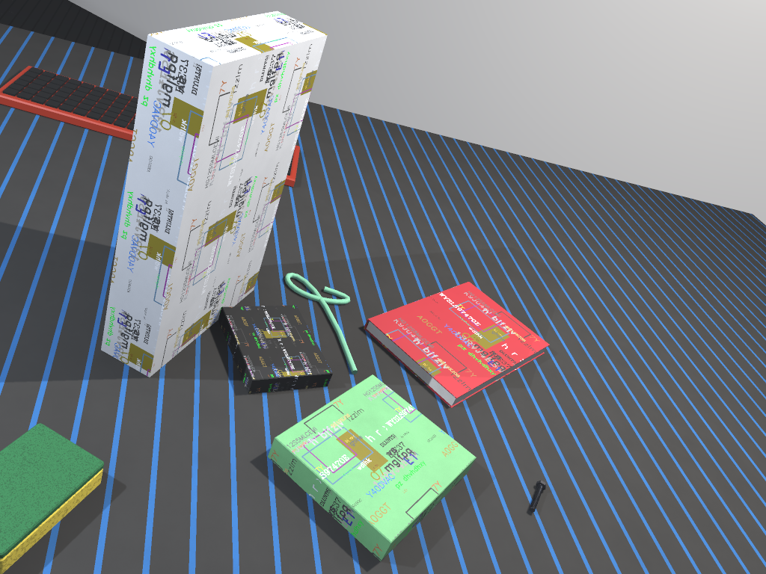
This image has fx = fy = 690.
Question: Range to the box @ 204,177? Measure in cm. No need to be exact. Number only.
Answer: 56

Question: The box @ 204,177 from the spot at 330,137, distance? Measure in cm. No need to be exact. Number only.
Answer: 74

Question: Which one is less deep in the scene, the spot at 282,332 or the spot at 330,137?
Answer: spot at 282,332

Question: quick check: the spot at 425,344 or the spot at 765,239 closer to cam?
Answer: spot at 425,344

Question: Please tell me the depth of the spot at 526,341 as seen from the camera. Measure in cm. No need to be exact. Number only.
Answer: 90

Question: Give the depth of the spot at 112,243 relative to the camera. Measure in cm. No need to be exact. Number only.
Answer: 80

